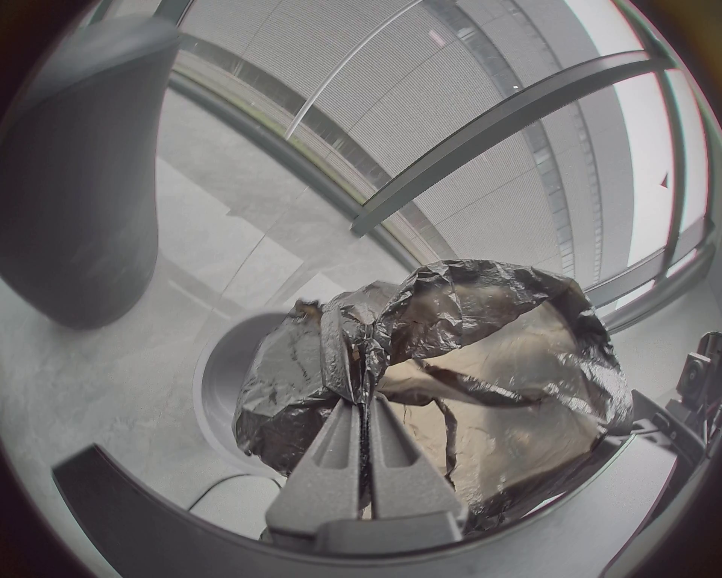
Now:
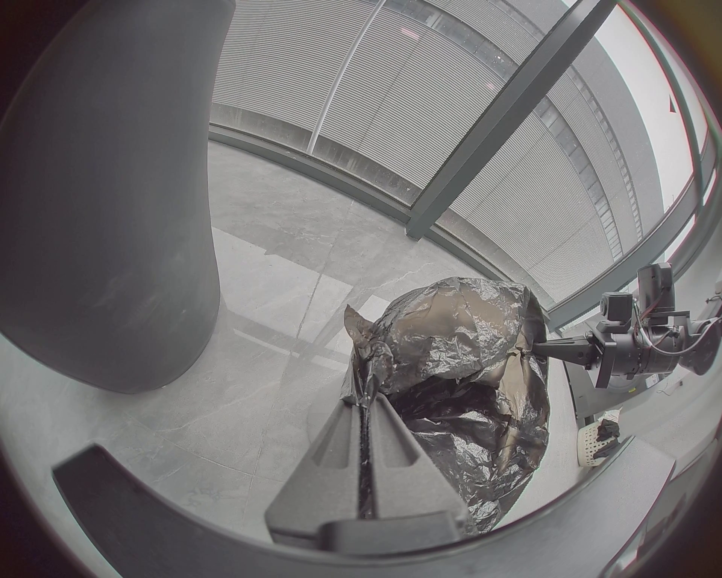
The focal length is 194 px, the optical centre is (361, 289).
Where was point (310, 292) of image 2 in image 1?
[237, 266]
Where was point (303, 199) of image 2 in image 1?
[258, 176]
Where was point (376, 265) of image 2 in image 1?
[308, 252]
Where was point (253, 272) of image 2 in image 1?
[191, 240]
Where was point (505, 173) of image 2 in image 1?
[459, 194]
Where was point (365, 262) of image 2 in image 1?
[298, 248]
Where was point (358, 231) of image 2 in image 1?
[302, 218]
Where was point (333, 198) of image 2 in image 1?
[288, 180]
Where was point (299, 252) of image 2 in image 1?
[237, 228]
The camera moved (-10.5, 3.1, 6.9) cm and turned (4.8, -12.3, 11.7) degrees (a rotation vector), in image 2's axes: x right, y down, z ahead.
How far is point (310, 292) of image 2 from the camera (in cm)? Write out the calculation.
Same point in image 1: (237, 266)
Lens distortion: too large to triangulate
Depth by eye ≈ 45.4 cm
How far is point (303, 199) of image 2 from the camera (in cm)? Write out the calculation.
Same point in image 1: (258, 176)
Lens distortion: too large to triangulate
Depth by eye ≈ 64.4 cm
